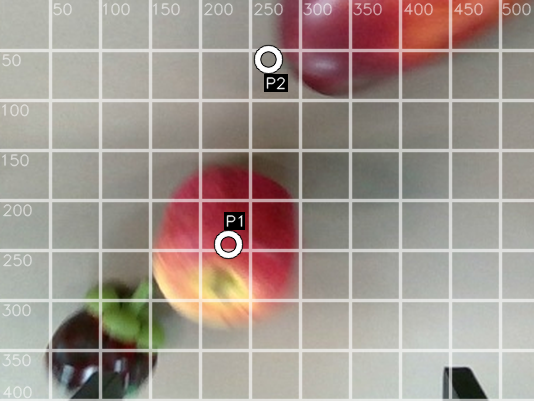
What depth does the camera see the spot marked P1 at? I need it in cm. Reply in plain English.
The camera is separated from the spot marked P1 by 23.9 centimeters.

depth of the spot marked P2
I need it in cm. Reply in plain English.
The range from the camera to the spot marked P2 is 25.6 centimeters.

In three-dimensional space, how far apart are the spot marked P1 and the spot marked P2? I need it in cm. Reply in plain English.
The distance from the spot marked P1 to the spot marked P2 is 8.8 centimeters.

